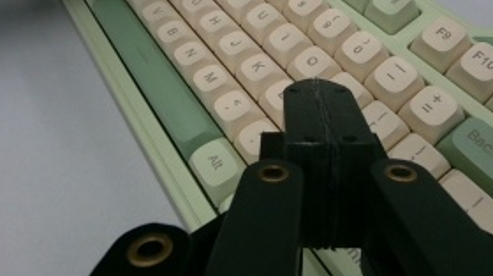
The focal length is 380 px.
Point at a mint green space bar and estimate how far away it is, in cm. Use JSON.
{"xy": [192, 129], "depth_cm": 15.3}
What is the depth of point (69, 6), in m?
0.221
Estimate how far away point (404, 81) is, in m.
0.145
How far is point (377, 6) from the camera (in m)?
0.168
